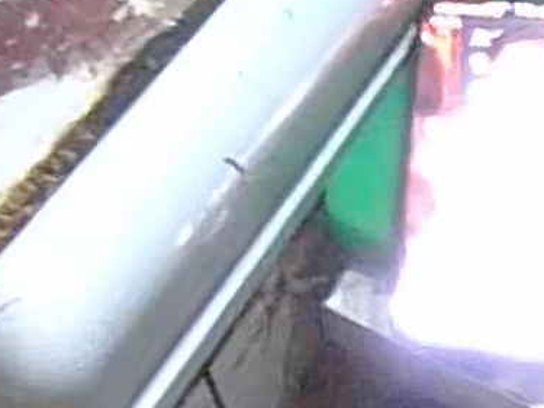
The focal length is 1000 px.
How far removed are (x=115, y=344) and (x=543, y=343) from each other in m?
0.158

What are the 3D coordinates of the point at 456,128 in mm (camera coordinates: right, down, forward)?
(75, -31, 406)

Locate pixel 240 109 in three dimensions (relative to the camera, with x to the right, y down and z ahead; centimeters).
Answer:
(-1.1, -3.3, 35.6)

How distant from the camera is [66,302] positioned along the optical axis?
0.316 m

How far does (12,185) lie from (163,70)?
63mm

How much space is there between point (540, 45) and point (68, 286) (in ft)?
0.715

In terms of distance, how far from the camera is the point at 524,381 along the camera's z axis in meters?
0.373

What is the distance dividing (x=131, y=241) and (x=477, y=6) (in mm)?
192

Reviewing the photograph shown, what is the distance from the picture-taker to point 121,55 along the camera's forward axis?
0.356 m

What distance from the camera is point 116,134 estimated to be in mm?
335

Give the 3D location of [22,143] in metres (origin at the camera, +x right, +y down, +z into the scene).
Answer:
(-0.083, -0.020, 0.342)

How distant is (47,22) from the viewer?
370 mm

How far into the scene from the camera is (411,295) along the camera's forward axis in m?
0.389

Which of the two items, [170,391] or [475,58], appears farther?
[475,58]

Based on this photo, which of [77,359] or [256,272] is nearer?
[77,359]

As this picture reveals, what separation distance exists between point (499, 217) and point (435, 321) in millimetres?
50

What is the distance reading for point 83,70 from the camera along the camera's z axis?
35.6 centimetres

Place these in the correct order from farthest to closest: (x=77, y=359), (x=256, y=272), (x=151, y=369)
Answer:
(x=256, y=272)
(x=151, y=369)
(x=77, y=359)

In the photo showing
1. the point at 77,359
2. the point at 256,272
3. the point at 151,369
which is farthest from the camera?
the point at 256,272

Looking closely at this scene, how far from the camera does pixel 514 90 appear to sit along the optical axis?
0.404 m

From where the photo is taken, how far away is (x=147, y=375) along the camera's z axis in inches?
13.82

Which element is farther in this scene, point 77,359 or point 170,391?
point 170,391

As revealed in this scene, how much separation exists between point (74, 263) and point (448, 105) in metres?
0.172
